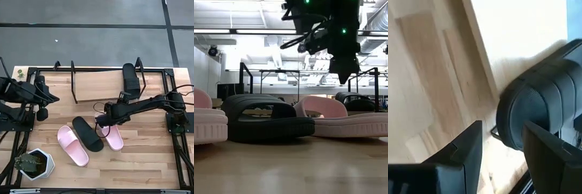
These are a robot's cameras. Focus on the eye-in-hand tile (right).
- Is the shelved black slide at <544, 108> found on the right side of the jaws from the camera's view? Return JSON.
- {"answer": true}
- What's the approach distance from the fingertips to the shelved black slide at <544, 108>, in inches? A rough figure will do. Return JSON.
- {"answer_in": 4}
